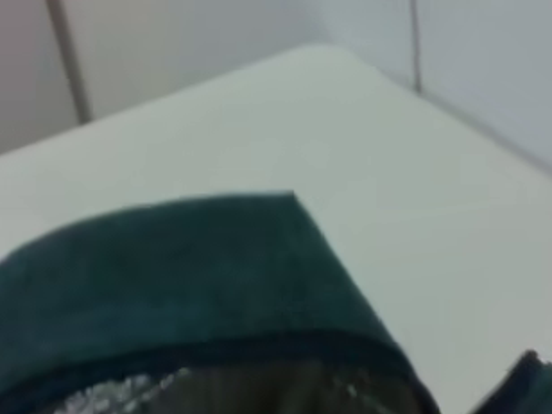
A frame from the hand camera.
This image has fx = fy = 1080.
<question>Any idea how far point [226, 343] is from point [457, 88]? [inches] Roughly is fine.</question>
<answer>about 17 in</answer>
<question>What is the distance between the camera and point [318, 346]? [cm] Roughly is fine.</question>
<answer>about 23 cm</answer>
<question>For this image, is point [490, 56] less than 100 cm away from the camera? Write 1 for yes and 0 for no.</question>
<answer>1</answer>
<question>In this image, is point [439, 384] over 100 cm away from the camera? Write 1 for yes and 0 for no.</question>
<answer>0</answer>
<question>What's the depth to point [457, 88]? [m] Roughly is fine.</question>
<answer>about 0.64 m</answer>
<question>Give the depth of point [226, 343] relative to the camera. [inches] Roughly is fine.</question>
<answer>about 9 in</answer>
